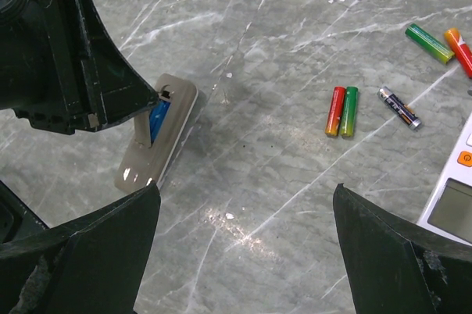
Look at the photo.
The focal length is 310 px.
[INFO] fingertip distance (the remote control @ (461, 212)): 16 cm
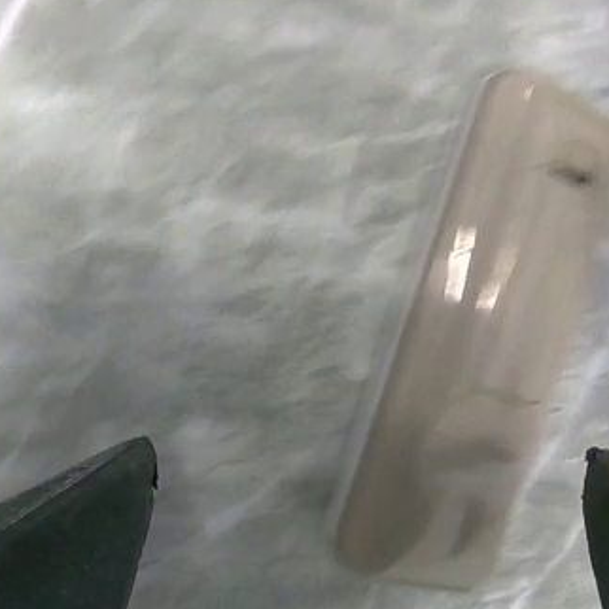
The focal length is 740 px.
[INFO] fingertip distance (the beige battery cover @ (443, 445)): 4 cm
